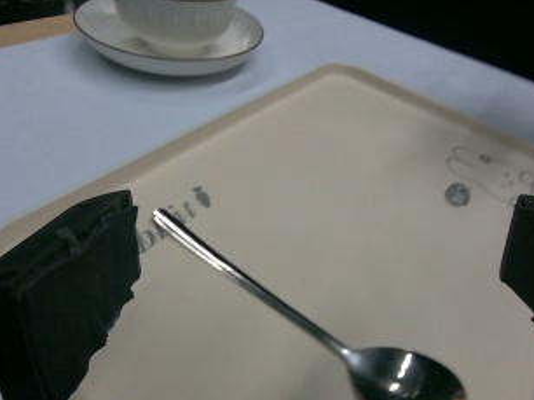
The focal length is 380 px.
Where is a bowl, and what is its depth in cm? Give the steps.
Pixel: (177, 14)
Opposite edges: (123, 19), (231, 19)
Apparent size = 231 - 123 = 108 px
Real size ≈ 9.5 cm
Depth = focal length * real size / apparent size = 380 * 9.5 / 108 = 33.4 cm
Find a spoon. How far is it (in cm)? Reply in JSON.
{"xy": [397, 374], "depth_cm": 17.5}
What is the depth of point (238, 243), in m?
0.223
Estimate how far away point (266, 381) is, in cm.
16.8
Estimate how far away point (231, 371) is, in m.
0.169
